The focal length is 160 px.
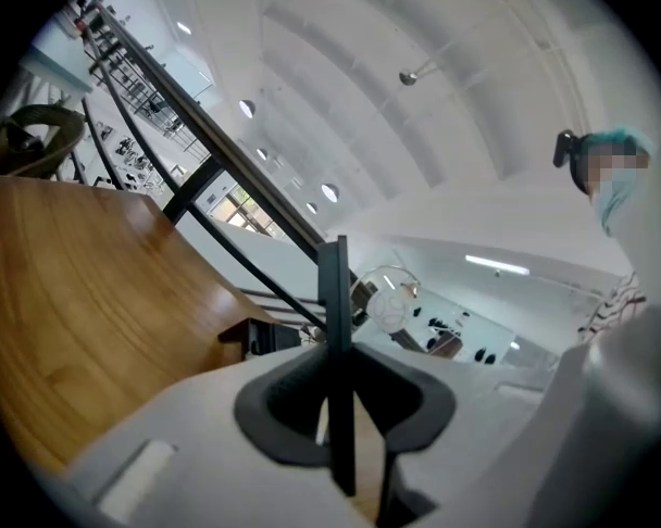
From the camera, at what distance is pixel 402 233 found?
9.204ft

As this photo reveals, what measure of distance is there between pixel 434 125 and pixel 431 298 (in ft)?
12.02

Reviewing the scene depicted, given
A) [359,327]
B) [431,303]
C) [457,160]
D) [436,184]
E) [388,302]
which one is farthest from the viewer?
[359,327]

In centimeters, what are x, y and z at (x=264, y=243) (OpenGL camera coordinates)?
(-80.1, 24.5, -191.9)

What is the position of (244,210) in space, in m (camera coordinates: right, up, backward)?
(-3.405, 2.120, -5.898)

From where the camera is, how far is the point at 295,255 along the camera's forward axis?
84.92 inches

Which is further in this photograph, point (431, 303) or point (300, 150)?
point (300, 150)

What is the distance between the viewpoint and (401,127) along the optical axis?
2457 millimetres

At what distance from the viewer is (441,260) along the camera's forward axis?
3889 millimetres

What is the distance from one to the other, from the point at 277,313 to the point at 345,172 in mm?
4643

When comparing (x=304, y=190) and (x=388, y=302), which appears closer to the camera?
(x=388, y=302)

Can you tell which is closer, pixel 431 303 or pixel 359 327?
pixel 431 303

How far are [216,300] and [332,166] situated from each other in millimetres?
5752

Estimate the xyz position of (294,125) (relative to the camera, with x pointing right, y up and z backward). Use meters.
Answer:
(-1.200, 4.498, -4.345)

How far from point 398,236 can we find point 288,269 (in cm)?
207.7

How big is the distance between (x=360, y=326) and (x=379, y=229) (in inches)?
108.18

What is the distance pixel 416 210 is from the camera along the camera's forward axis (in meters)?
2.92

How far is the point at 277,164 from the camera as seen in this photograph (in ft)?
18.21

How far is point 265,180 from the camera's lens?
0.46 metres

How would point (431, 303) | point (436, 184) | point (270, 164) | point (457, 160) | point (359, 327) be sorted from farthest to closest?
point (270, 164), point (359, 327), point (431, 303), point (436, 184), point (457, 160)

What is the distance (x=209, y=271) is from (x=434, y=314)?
4105 millimetres

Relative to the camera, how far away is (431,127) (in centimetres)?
204.3

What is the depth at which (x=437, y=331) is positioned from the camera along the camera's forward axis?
2.94m
